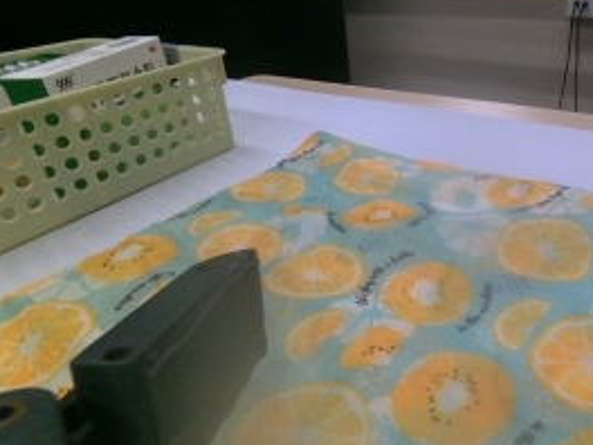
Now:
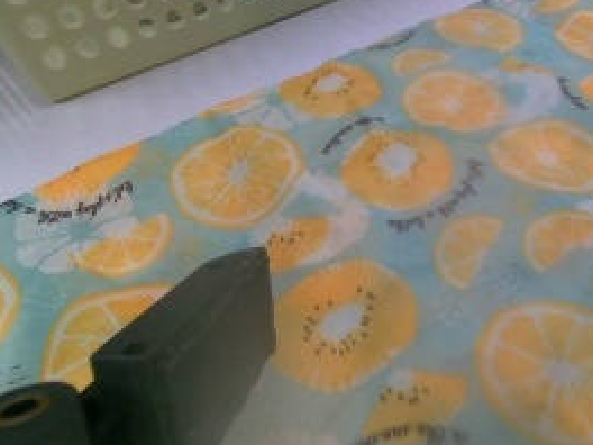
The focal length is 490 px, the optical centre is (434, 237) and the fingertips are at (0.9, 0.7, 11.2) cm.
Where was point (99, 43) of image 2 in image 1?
out of view
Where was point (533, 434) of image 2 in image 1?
out of view
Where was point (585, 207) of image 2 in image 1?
[337, 305]
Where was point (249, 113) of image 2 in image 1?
[46, 291]
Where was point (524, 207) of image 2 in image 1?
[288, 316]
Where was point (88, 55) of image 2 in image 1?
out of view
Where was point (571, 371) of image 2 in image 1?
[312, 432]
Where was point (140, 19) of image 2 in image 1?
out of view
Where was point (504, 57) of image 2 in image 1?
[287, 205]
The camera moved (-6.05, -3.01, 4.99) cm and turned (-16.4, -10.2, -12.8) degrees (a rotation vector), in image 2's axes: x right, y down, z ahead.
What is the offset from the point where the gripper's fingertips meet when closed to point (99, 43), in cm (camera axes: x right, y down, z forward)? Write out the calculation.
Same point in image 1: out of view, so can't triangulate
Estimated depth ≈ 24.2 cm
Right of the camera ≈ -16.7 cm
Down from the camera ≈ -9.7 cm
Offset = (right, down, depth) - fingertips = (-16.7, -9.7, 24.2) - (0.9, 0.7, 11.2) = (-17.6, -10.4, 13.0) cm
If I closed now, would that point be between the fingertips? no
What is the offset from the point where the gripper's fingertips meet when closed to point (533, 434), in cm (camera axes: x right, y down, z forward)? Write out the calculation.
Same point in image 1: out of view, so can't triangulate
Estimated depth ≈ 13.2 cm
Right of the camera = (x - centre x) * depth / focal length = (533 - 434) * 13.2 / 490 = 2.7 cm
Down from the camera = (y - centre y) * depth / focal length = (434 - 237) * 13.2 / 490 = 5.3 cm
Offset = (right, down, depth) - fingertips = (2.7, 5.3, 13.2) - (0.9, 0.7, 11.2) = (1.8, 4.6, 2.0) cm
If I closed now, would that point be between the fingertips? no
